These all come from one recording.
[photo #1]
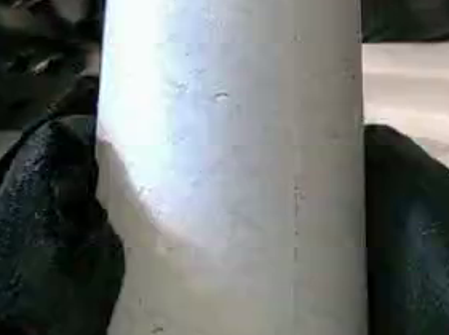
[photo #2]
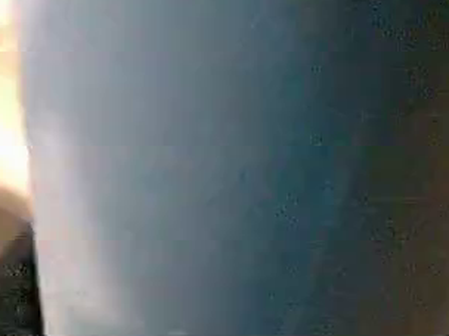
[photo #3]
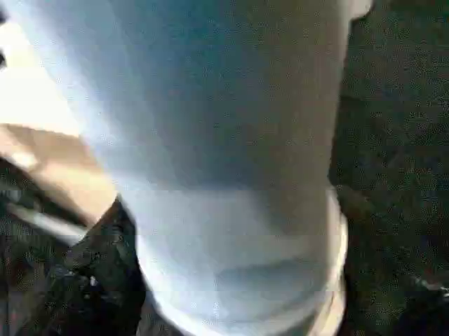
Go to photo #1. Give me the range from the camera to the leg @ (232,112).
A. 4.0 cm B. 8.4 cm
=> B
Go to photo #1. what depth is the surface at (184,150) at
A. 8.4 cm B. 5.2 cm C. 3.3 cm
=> A
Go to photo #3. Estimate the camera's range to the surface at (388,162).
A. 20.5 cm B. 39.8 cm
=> A
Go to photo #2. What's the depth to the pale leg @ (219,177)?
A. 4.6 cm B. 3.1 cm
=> A
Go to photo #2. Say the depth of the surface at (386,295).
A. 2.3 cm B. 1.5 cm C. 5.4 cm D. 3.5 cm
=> C
